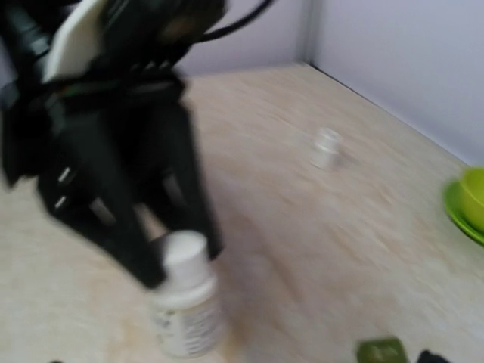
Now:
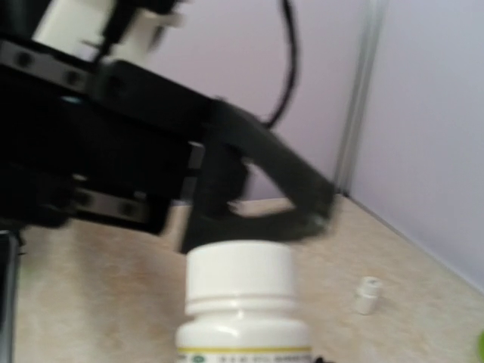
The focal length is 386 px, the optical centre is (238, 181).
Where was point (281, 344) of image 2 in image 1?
moved
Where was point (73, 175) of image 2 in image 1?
moved
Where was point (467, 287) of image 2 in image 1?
[433, 145]
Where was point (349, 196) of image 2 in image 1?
[314, 65]
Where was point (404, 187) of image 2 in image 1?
[367, 51]
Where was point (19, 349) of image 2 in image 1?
out of view
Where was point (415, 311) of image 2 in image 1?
[378, 166]
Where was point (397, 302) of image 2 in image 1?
[360, 158]
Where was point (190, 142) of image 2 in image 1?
moved
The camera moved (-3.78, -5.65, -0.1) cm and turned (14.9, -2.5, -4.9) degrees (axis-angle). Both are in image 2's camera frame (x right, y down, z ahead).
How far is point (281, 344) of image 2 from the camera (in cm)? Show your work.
In image 1: it moved, so can't triangulate
Estimated depth ≈ 7.8 cm
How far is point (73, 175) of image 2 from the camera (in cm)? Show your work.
In image 1: it moved, so can't triangulate
Estimated depth ≈ 13.8 cm
